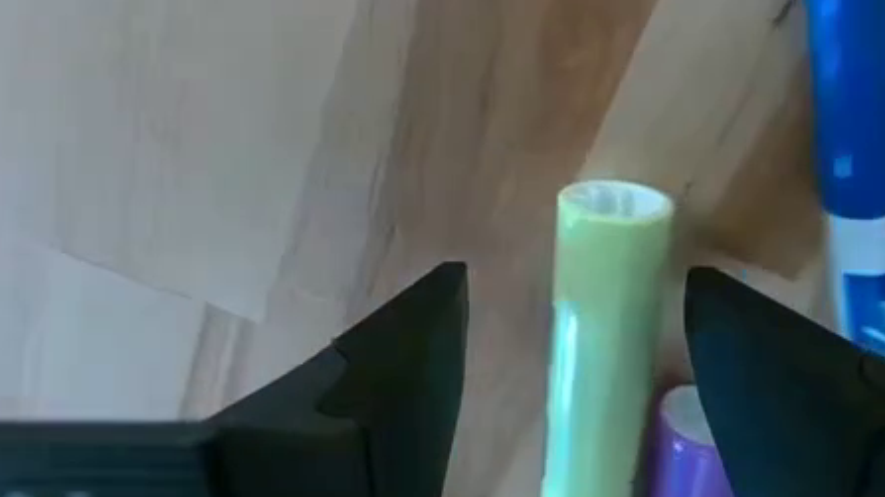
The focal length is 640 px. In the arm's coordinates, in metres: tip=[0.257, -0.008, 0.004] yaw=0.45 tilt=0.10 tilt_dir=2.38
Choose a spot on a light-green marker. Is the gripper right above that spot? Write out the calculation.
Light-green marker: pixel (589, 345)
Going straight down, the gripper lands at: (588, 301)
Gap right in the picture ≈ 0.000 m
Gap up in the picture ≈ -0.004 m
Picture right, in the arm's axes = (cos(yaw), sin(yaw)) = (cos(0.45), sin(0.45)) = (0.900, 0.435)
Picture up, in the arm's axes = (-sin(yaw), cos(yaw)) = (-0.435, 0.900)
Move = gap right × picture right + gap up × picture up = 0.000 × (0.900, 0.435) + (-0.004) × (-0.435, 0.900) = (0.002, -0.004) m
Target = tip + move = (0.257, -0.008) + (0.002, -0.004) = (0.259, -0.012) m
Length of the move = √(0.002² + (-0.004)²) = 0.004 m
Lined up (within 0.02 m)? 0.004 < 0.02, so yes
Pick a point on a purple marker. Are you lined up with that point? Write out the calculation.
Purple marker: pixel (684, 464)
Going straight down, the gripper lands at: (588, 301)
Gap right in the picture ≈ 0.018 m
Gap up in the picture ≈ -0.031 m
Picture right, in the arm's axes = (cos(yaw), sin(yaw)) = (cos(0.45), sin(0.45)) = (0.900, 0.435)
Picture up, in the arm's axes = (-sin(yaw), cos(yaw)) = (-0.435, 0.900)
Move = gap right × picture right + gap up × picture up = 0.018 × (0.900, 0.435) + (-0.031) × (-0.435, 0.900) = (0.030, -0.020) m
Target = tip + move = (0.257, -0.008) + (0.030, -0.020) = (0.287, -0.028) m
Length of the move = √(0.030² + (-0.020)²) = 0.036 m
Lined up (within 0.02 m)? 0.036 ≥ 0.02, so no
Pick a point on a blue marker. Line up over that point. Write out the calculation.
Blue marker: pixel (852, 123)
Going straight down, the gripper lands at: (588, 301)
Gap right in the picture ≈ 0.038 m
Gap up in the picture ≈ 0.032 m
Picture right, in the arm's axes = (cos(yaw), sin(yaw)) = (cos(0.45), sin(0.45)) = (0.900, 0.435)
Picture up, in the arm's axes = (-sin(yaw), cos(yaw)) = (-0.435, 0.900)
Move = gap right × picture right + gap up × picture up = 0.038 × (0.900, 0.435) + 0.032 × (-0.435, 0.900) = (0.020, 0.045) m
Target = tip + move = (0.257, -0.008) + (0.020, 0.045) = (0.277, 0.037) m
Length of the move = √(0.020² + 0.045²) = 0.049 m
Already lined up (within 0.02 m)? 0.049 ≥ 0.02, so no
